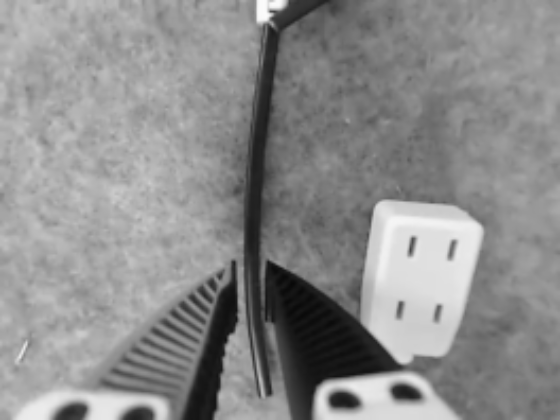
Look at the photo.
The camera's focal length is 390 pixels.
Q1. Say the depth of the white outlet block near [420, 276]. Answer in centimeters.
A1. 12.1 cm.

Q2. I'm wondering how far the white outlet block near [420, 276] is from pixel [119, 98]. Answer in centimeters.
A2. 11.4 cm.

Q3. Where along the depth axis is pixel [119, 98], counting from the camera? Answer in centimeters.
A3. 13.4 cm.

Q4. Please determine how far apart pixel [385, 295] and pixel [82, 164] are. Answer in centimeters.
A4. 11.1 cm.

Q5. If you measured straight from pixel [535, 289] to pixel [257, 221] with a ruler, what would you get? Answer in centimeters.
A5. 10.4 cm.

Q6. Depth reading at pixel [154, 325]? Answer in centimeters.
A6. 9.4 cm.

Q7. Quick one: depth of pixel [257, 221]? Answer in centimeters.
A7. 13.9 cm.

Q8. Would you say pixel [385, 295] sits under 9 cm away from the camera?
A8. Nope.

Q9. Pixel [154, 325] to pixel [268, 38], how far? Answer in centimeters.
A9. 9.2 cm.

